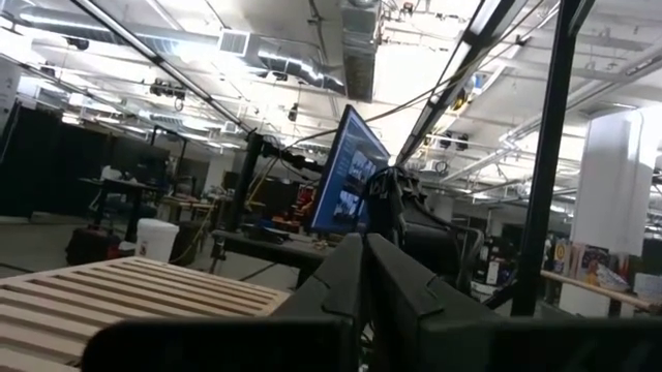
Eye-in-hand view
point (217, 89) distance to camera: 4.73 m
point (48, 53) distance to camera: 4.61 m
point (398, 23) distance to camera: 2.91 m
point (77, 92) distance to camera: 4.80 m
